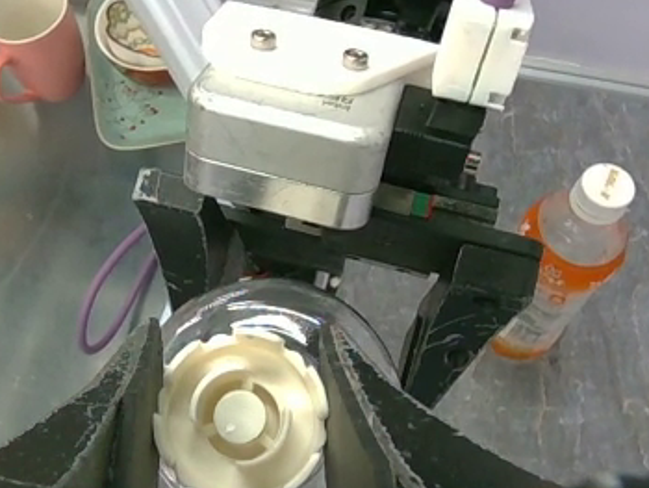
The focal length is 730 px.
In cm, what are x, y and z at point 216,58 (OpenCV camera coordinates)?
(-2.3, -3.9, 15.0)

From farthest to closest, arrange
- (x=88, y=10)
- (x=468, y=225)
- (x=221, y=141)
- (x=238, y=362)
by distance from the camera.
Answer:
(x=88, y=10) > (x=468, y=225) > (x=221, y=141) > (x=238, y=362)

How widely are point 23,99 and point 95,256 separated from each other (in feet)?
0.580

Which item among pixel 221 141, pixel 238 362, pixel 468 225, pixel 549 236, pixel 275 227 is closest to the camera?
pixel 238 362

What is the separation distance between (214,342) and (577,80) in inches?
27.14

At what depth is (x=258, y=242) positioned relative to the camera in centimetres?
24.5

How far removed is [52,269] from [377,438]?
23.50 inches

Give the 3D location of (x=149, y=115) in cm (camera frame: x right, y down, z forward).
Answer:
(-17.0, -12.4, 69.0)

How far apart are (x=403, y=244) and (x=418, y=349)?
0.040 meters

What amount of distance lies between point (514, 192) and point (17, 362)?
0.464 meters

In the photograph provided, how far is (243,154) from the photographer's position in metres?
0.150

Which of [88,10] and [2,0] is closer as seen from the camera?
[2,0]

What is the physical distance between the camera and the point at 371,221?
0.204 meters

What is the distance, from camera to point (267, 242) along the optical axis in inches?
9.59

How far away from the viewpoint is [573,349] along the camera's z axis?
60.9 centimetres

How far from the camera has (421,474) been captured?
8.0cm

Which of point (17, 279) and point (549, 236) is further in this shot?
point (17, 279)

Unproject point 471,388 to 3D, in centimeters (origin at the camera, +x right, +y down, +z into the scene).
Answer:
(11.6, 11.6, 59.3)

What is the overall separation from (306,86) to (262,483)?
76 mm

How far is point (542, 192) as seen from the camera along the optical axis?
67.7 centimetres

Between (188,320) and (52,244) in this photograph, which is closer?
(188,320)

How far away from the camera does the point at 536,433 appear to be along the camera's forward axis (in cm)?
57.7

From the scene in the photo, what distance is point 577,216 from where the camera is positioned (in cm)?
42.8
